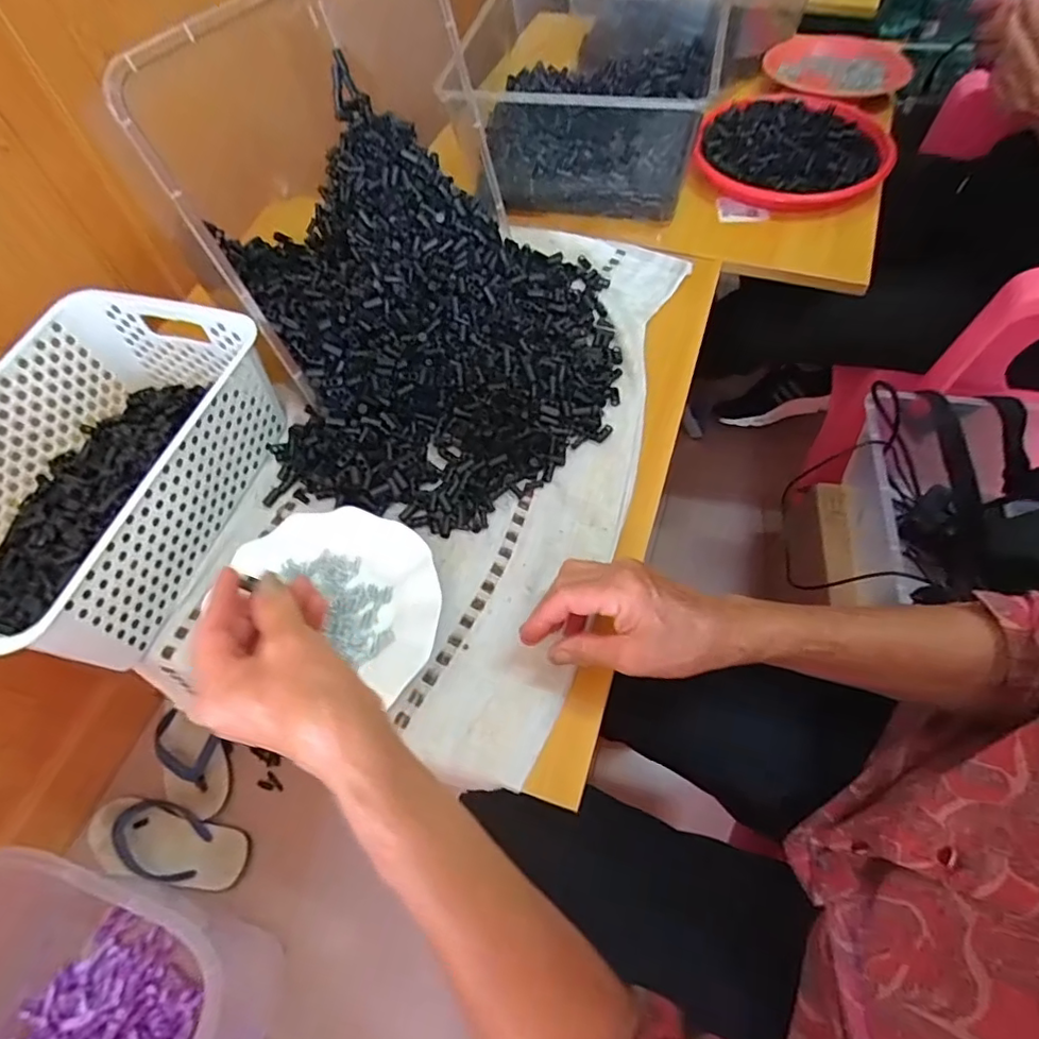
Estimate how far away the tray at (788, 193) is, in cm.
76.5
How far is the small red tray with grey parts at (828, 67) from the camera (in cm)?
87.8
